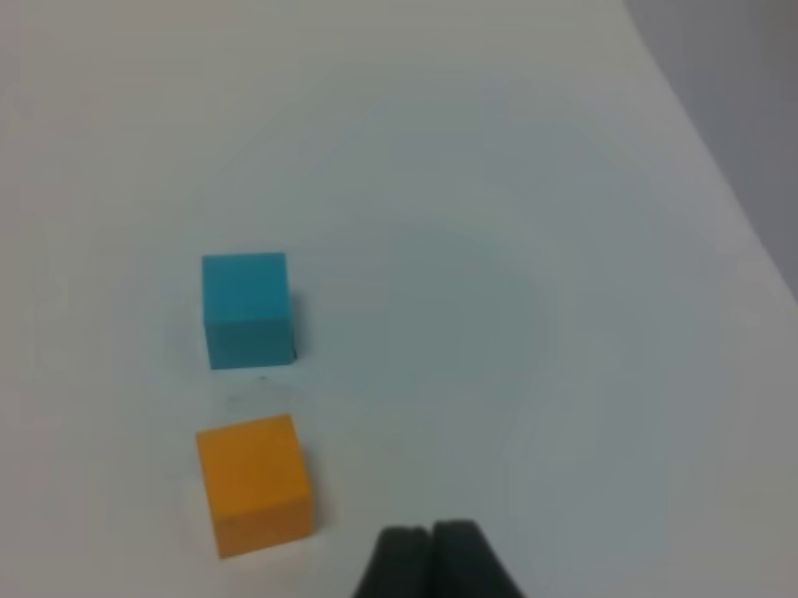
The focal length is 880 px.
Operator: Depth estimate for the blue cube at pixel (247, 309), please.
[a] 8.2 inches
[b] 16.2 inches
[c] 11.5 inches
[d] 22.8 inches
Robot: [b]
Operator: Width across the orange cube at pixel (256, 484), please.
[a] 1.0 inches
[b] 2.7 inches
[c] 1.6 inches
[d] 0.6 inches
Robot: [c]
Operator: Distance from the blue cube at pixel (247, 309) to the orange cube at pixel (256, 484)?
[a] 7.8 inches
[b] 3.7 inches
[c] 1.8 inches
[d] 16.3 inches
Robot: [b]
